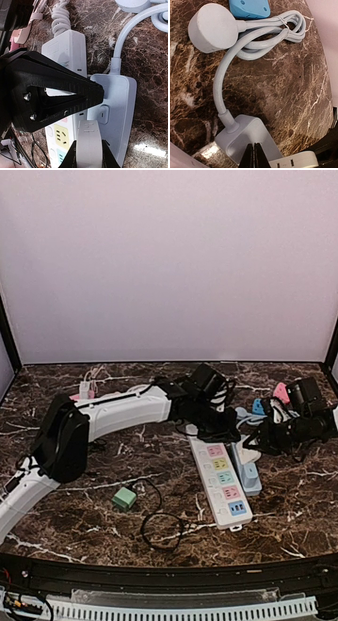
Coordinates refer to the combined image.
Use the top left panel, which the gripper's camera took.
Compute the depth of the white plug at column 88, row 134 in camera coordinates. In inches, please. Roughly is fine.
3 in

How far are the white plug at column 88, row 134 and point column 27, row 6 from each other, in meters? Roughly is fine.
0.11 m

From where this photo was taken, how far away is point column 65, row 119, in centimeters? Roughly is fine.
15 cm

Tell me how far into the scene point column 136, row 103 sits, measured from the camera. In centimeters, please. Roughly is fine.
12 cm

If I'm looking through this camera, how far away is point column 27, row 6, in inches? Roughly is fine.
3 in

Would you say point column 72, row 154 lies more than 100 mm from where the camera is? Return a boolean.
False

